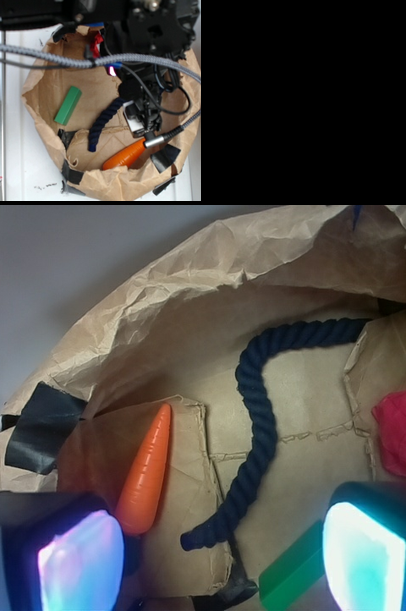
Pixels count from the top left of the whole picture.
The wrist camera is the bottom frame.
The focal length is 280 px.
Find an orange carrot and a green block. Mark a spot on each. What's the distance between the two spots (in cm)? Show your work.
Orange carrot: pixel (146, 471), depth: about 19.9 cm
Green block: pixel (292, 576), depth: about 16.9 cm
Gap across the image: about 11.4 cm
Depth gap = 19.9 - 16.9 = 3.0 cm
Straight-line distance = sqrt(gap across the image^2 + depth gap^2) = sqrt(11.4^2 + 3.0^2) = 11.8 cm
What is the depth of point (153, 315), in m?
0.121
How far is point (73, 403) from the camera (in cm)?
12.7
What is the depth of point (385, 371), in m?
0.180
